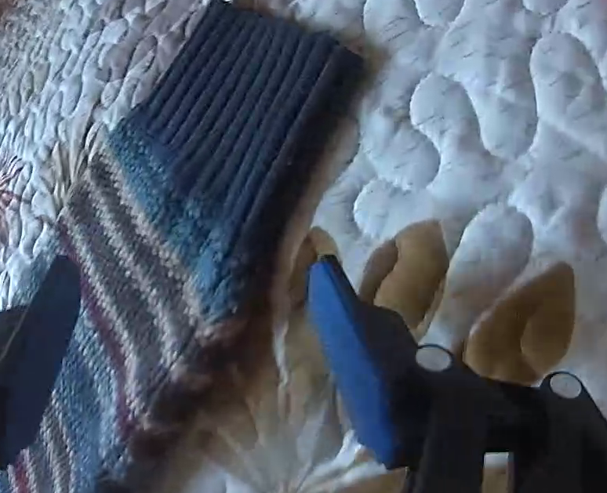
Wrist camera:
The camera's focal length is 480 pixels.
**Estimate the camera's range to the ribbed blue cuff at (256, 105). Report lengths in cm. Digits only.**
18.0

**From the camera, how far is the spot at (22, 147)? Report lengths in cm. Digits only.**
29.6

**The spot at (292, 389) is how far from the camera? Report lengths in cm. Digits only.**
15.8

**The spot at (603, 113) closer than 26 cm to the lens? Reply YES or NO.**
YES

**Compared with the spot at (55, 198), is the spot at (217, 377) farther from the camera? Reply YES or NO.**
NO

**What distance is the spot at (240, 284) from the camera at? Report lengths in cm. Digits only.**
16.8

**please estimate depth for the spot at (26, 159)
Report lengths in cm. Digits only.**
28.9

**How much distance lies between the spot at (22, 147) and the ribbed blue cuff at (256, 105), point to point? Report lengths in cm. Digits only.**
21.6

